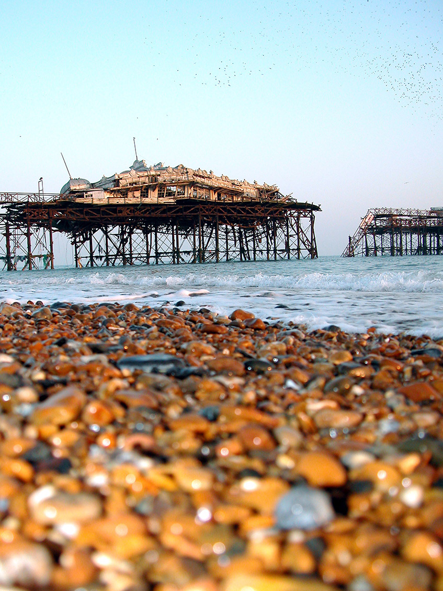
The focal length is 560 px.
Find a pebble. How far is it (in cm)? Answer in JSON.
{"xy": [63, 506], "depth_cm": 40.3}
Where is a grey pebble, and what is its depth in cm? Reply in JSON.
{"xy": [304, 509], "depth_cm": 40.4}
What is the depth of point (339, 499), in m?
0.43
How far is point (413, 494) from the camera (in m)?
0.42
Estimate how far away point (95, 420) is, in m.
0.54
